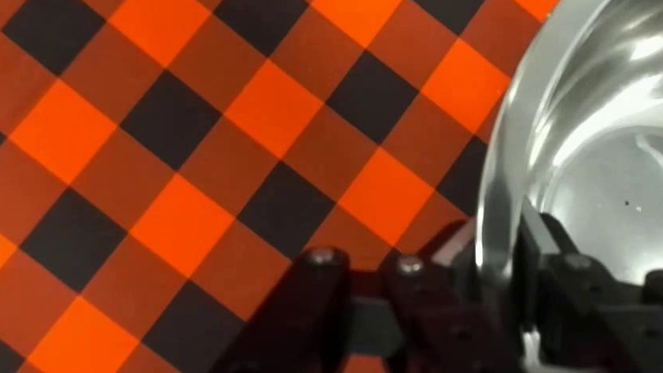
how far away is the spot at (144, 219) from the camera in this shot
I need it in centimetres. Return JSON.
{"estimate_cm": 32.6}
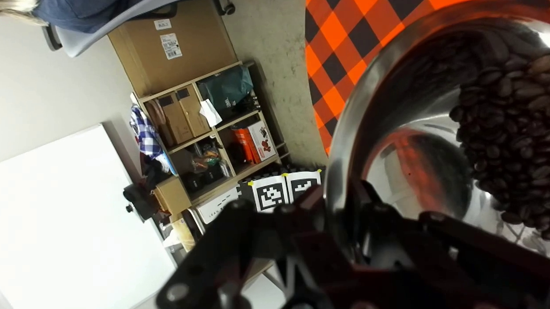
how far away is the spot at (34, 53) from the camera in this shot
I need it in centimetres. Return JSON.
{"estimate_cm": 218.0}
